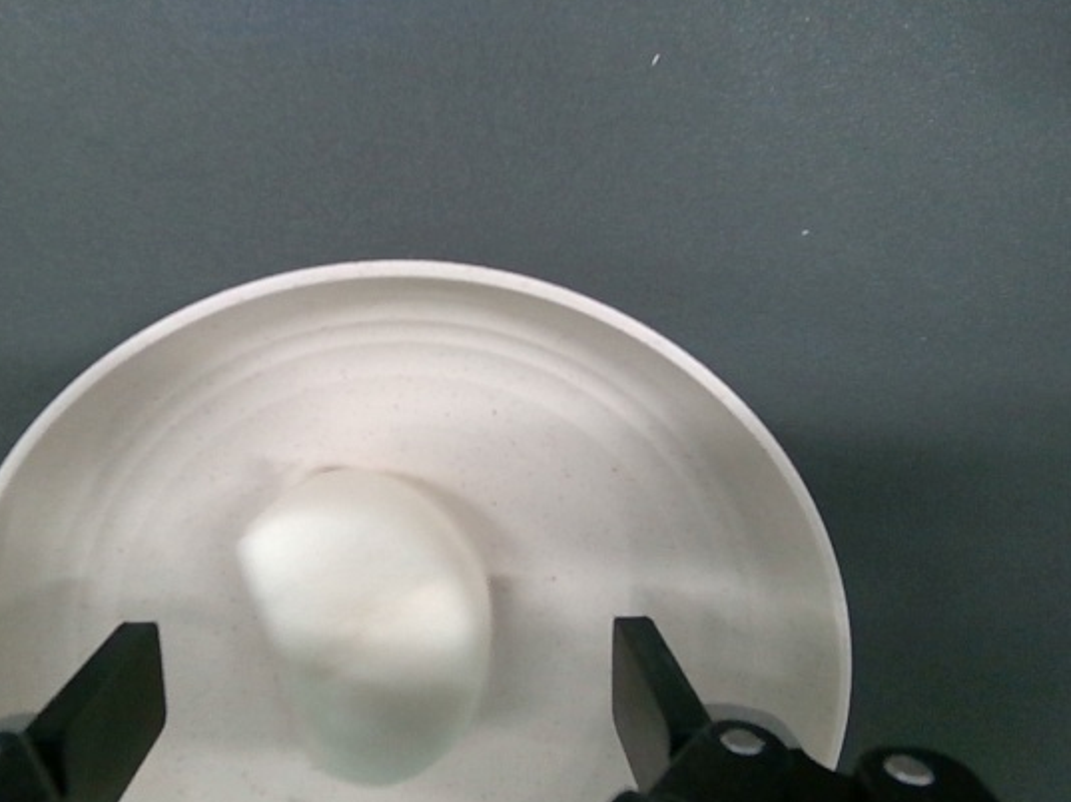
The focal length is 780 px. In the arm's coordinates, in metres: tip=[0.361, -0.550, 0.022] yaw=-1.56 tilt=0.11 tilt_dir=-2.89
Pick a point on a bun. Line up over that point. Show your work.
Bun: at (373, 617)
Where the gripper would land: (393, 622)
Gap right in the picture: about -0.004 m
Gap up in the picture: about 0.001 m
Picture right, in the arm's axes = (cos(yaw), sin(yaw)) = (cos(-1.56), sin(-1.56)) = (0.011, -1.000)
Picture up, in the arm's axes = (-sin(yaw), cos(yaw)) = (1.000, 0.011)
Move = gap right * picture right + gap up * picture up = -0.004 * (0.011, -1.000) + 0.001 * (1.000, 0.011) = (0.001, 0.004) m
New position = tip + move = (0.361, -0.550) + (0.001, 0.004) = (0.362, -0.546) m
Length of the move = sqrt(0.001^2 + 0.004^2) = 0.004 m
Lined up to begin with (within 0.02 m)? 0.004 < 0.02, so yes
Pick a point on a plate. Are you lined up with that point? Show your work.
Plate: at (395, 290)
Where the gripper would land: (393, 622)
Gap right in the picture: about 0.004 m
Gap up in the picture: about 0.079 m
Picture right, in the arm's axes = (cos(yaw), sin(yaw)) = (cos(-1.56), sin(-1.56)) = (0.011, -1.000)
Picture up, in the arm's axes = (-sin(yaw), cos(yaw)) = (1.000, 0.011)
Move = gap right * picture right + gap up * picture up = 0.004 * (0.011, -1.000) + 0.079 * (1.000, 0.011) = (0.079, -0.003) m
New position = tip + move = (0.361, -0.550) + (0.079, -0.003) = (0.440, -0.553) m
Length of the move = sqrt(0.079^2 + (-0.003)^2) = 0.079 m
Lined up (within 0.02 m)? 0.079 >= 0.02, so no
